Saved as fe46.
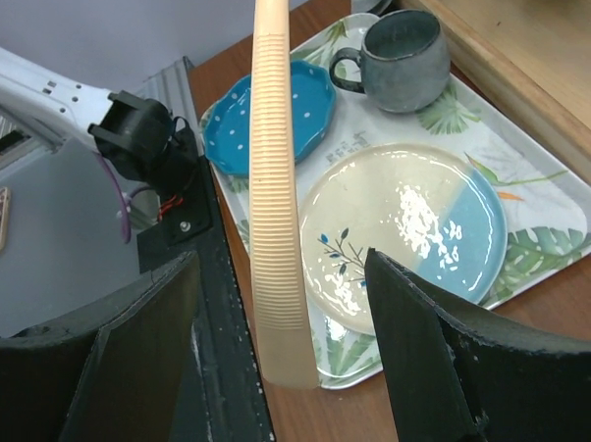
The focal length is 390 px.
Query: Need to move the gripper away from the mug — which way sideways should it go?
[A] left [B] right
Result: A
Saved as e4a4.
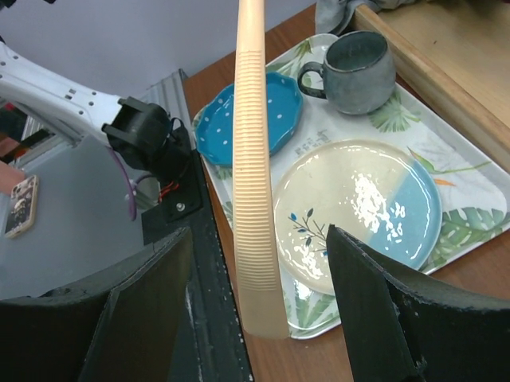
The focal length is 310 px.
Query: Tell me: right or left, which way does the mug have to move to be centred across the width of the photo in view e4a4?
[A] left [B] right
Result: A
